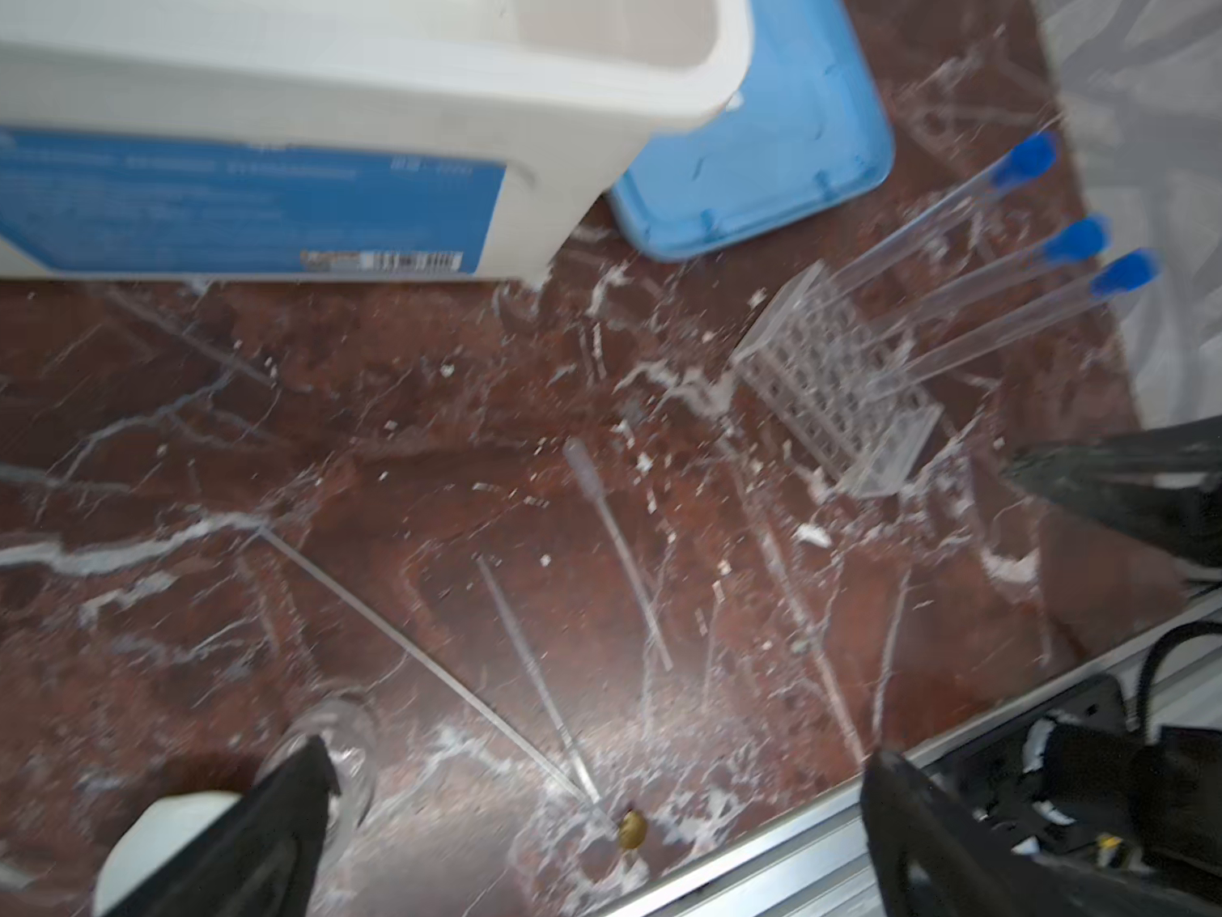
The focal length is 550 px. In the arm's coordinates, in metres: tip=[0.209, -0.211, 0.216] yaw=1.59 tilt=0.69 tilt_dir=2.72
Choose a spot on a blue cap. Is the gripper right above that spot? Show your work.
Blue cap: pixel (1133, 272)
Going straight down, the gripper lands at: (456, 634)
Gap right in the image ≈ 0.287 m
Gap up in the image ≈ 0.159 m
Image right, in the arm's axes = (cos(yaw), sin(yaw)) = (cos(1.59), sin(1.59)) = (-0.019, 1.000)
Image up, in the arm's axes = (-sin(yaw), cos(yaw)) = (-1.000, -0.019)
Move = gap right × image right + gap up × image up = 0.287 × (-0.019, 1.000) + 0.159 × (-1.000, -0.019) = (-0.164, 0.284) m
Target = tip + move = (0.209, -0.211) + (-0.164, 0.284) = (0.045, 0.073) m
Distance to move = √((-0.164)² + 0.284²) = 0.328 m
Lined up (within 0.02 m)? 0.328 ≥ 0.02, so no
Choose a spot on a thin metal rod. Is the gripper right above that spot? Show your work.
Thin metal rod: pixel (507, 616)
Going straight down, the gripper lands at: (456, 634)
Gap right in the image ≈ 0.026 m
Gap up in the image ≈ 0.008 m
Image right, in the arm's axes = (cos(yaw), sin(yaw)) = (cos(1.59), sin(1.59)) = (-0.019, 1.000)
Image up, in the arm's axes = (-sin(yaw), cos(yaw)) = (-1.000, -0.019)
Move = gap right × image right + gap up × image up = 0.026 × (-0.019, 1.000) + 0.008 × (-1.000, -0.019) = (-0.008, 0.026) m
Target = tip + move = (0.209, -0.211) + (-0.008, 0.026) = (0.201, -0.185) m
Distance to move = √((-0.008)² + 0.026²) = 0.027 m
Lined up (within 0.02 m)? 0.027 ≥ 0.02, so no
